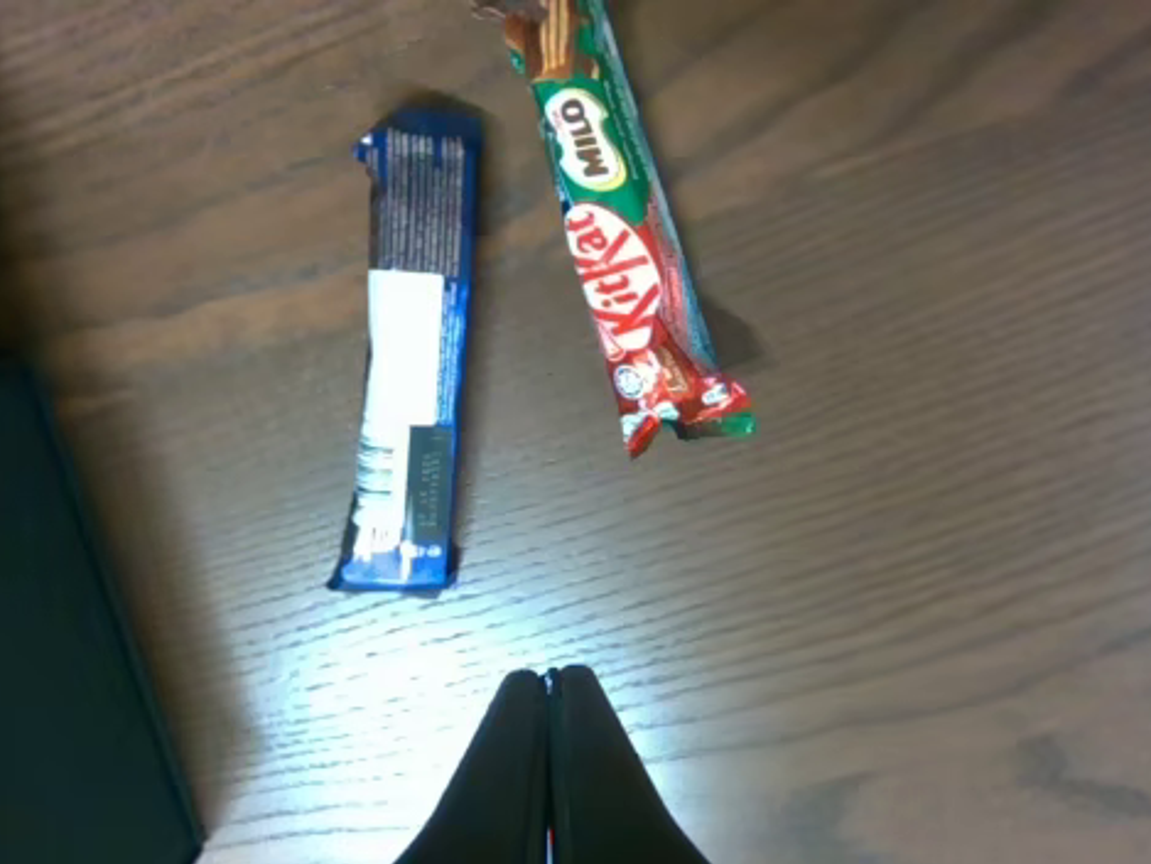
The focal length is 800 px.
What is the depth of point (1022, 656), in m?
0.24
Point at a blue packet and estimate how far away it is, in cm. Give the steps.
Location: (415, 150)
Edge pixels: (392, 588), (419, 111)
Size in pixels = sqrt((419 - 392)^2 + (588 - 111)^2) = 478 px
Real size: about 13.7 cm
Depth = focal length * real size / size in pixels = 800 * 13.7 / 478 = 22.9 cm
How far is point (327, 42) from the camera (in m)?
0.23
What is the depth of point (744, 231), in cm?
22.8
